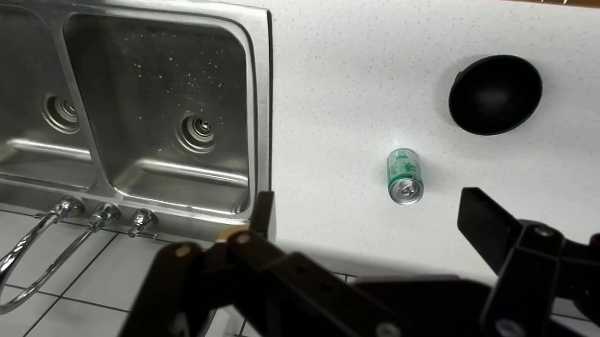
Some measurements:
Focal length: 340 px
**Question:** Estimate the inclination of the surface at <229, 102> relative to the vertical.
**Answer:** Around 85°

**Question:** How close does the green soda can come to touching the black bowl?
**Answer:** Around 3.5 inches

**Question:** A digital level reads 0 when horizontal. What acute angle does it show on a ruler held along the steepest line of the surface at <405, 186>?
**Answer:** Around 5°

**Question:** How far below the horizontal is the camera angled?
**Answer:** Around 56°

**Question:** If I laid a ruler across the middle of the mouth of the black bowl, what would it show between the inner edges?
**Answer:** Around 4.5 inches

